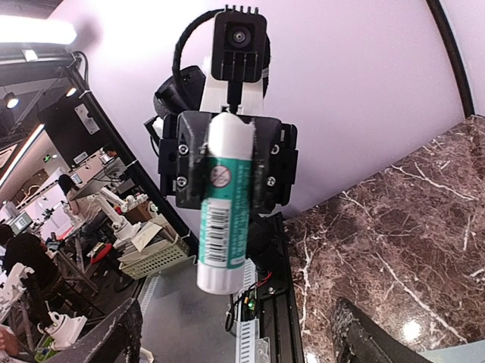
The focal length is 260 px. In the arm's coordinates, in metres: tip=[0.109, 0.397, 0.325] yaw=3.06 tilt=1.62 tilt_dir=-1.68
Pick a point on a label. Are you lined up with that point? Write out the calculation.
Label: at (226, 202)
Going straight down, the gripper lands: below the image
Offset right in the image ≈ 0.012 m
Offset up in the image ≈ 0.035 m
Image right, in the arm's axes = (cos(yaw), sin(yaw)) = (cos(3.06), sin(3.06)) = (-0.997, 0.082)
Image up, in the arm's axes = (-sin(yaw), cos(yaw)) = (-0.082, -0.997)
Move = offset right · image right + offset up · image up = 0.012 · (-0.997, 0.082) + 0.035 · (-0.082, -0.997) = (-0.015, -0.034) m
Target = tip + move = (0.109, 0.397) + (-0.015, -0.034) = (0.094, 0.363) m
Distance to move = √((-0.015)² + (-0.034)²) = 0.037 m
Lined up (within 0.02 m)? 0.037 ≥ 0.02, so no
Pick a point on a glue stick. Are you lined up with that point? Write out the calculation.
Glue stick: at (224, 223)
Going straight down, the gripper lands: below the image
Offset right in the image ≈ 0.007 m
Offset up in the image ≈ 0.032 m
Image right, in the arm's axes = (cos(yaw), sin(yaw)) = (cos(3.06), sin(3.06)) = (-0.997, 0.082)
Image up, in the arm's axes = (-sin(yaw), cos(yaw)) = (-0.082, -0.997)
Move = offset right · image right + offset up · image up = 0.007 · (-0.997, 0.082) + 0.032 · (-0.082, -0.997) = (-0.010, -0.031) m
Target = tip + move = (0.109, 0.397) + (-0.010, -0.031) = (0.099, 0.366) m
Distance to move = √((-0.010)² + (-0.031)²) = 0.033 m
Lined up (within 0.02 m)? 0.033 ≥ 0.02, so no
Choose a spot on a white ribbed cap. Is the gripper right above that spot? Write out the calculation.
White ribbed cap: at (231, 136)
Going straight down, the gripper lands: below the image
Offset right in the image ≈ 0.027 m
Offset up in the image ≈ 0.045 m
Image right, in the arm's axes = (cos(yaw), sin(yaw)) = (cos(3.06), sin(3.06)) = (-0.997, 0.082)
Image up, in the arm's axes = (-sin(yaw), cos(yaw)) = (-0.082, -0.997)
Move = offset right · image right + offset up · image up = 0.027 · (-0.997, 0.082) + 0.045 · (-0.082, -0.997) = (-0.031, -0.043) m
Target = tip + move = (0.109, 0.397) + (-0.031, -0.043) = (0.078, 0.354) m
Distance to move = √((-0.031)² + (-0.043)²) = 0.053 m
Lined up (within 0.02 m)? 0.053 ≥ 0.02, so no
